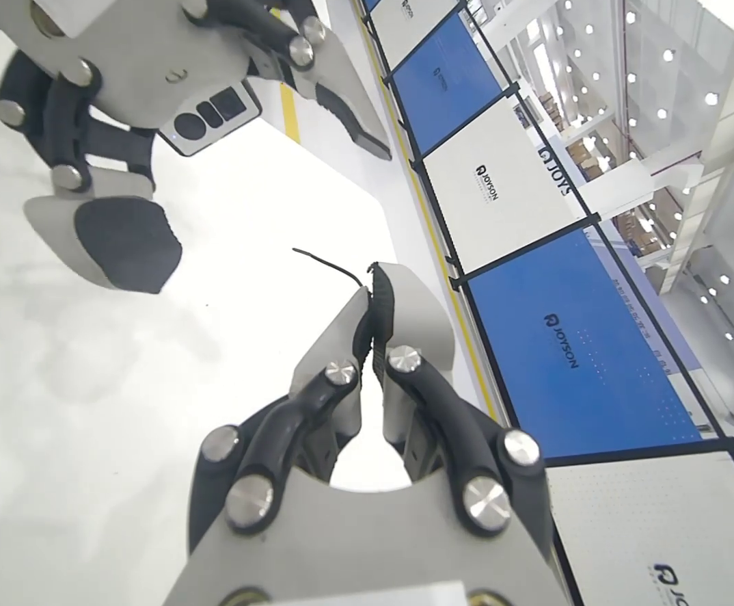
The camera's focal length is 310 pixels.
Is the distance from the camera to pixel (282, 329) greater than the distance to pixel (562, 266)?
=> no
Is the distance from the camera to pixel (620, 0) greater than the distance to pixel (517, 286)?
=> yes
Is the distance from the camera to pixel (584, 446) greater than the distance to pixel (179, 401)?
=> yes
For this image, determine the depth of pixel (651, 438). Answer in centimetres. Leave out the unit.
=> 127
